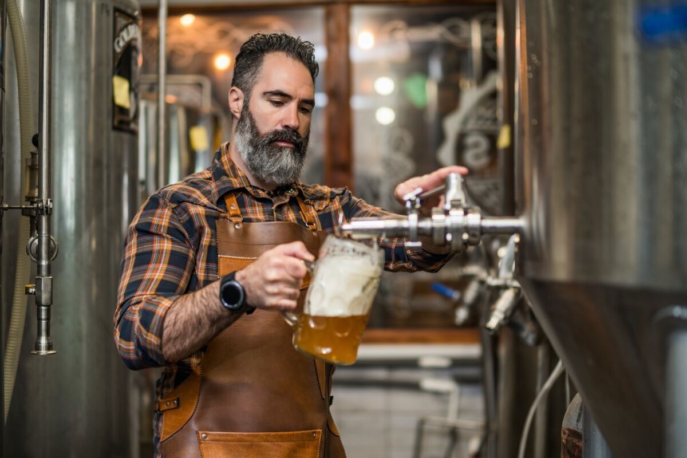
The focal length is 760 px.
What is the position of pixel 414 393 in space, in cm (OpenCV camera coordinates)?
(36, 84, 388)

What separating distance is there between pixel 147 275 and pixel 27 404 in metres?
0.69

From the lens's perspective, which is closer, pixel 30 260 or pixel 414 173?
pixel 30 260

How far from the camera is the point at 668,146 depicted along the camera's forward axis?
0.74 meters

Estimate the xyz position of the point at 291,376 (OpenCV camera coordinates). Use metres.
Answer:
(-0.10, 0.28, 1.46)

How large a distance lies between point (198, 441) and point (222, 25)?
2.97 m

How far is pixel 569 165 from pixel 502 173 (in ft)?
6.04

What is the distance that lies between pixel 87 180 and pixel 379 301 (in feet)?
7.44

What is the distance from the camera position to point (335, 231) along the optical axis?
168 cm

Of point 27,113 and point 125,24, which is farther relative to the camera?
point 125,24

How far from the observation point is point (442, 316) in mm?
3943

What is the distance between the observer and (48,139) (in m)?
1.45

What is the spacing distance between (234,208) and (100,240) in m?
0.58

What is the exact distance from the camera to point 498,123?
12.8 feet

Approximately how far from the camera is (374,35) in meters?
3.97

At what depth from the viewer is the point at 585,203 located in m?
0.83

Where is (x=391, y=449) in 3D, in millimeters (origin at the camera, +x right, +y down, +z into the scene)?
(246, 1132, 3896)

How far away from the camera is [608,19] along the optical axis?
0.81 meters

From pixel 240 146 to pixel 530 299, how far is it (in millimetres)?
799

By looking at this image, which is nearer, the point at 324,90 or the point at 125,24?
the point at 125,24

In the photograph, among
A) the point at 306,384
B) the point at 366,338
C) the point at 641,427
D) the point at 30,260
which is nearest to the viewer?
the point at 641,427

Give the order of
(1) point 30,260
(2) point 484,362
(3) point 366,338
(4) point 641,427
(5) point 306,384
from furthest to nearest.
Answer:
(3) point 366,338 → (2) point 484,362 → (1) point 30,260 → (5) point 306,384 → (4) point 641,427

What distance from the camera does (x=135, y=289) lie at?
53.4 inches
